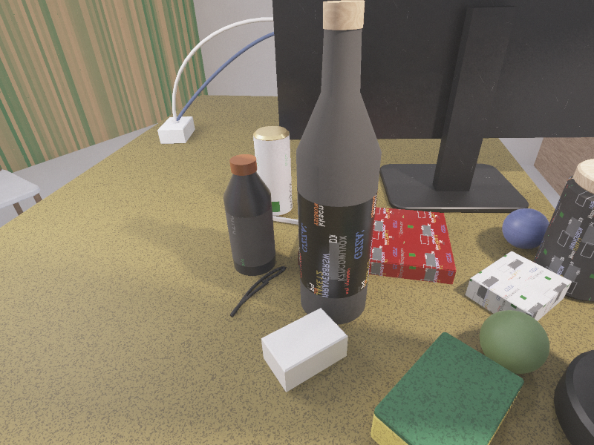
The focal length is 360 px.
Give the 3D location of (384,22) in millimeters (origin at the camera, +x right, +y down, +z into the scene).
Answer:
(123, -280, 510)

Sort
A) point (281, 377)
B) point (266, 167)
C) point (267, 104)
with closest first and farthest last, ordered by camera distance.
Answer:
point (281, 377), point (266, 167), point (267, 104)

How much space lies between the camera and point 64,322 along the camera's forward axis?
411 millimetres

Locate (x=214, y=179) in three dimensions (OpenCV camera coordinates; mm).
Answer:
(-160, -82, 704)

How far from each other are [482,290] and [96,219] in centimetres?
57.1

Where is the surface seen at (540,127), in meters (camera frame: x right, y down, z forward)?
(0.386, -0.151, 0.578)

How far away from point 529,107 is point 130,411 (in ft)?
2.161

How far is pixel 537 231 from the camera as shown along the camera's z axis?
18.29 inches

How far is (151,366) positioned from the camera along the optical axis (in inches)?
14.21

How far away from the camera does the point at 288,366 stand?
31.9cm

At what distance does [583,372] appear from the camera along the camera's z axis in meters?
0.304

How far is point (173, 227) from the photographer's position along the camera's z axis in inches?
22.39

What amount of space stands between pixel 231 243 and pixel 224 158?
379mm

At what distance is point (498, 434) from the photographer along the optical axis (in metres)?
0.298

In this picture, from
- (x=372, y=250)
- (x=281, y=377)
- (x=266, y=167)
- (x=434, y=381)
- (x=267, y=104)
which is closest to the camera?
(x=434, y=381)

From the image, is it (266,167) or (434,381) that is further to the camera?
(266,167)

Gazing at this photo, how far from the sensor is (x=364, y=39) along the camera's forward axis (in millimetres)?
523

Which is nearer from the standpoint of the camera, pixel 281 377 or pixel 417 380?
pixel 417 380

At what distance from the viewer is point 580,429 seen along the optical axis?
276mm

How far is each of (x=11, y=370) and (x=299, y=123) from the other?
1.582 ft

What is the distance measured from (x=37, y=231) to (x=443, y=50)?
2.205 feet

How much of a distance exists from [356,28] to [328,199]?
0.430 ft

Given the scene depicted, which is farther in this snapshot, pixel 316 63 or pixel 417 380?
pixel 316 63
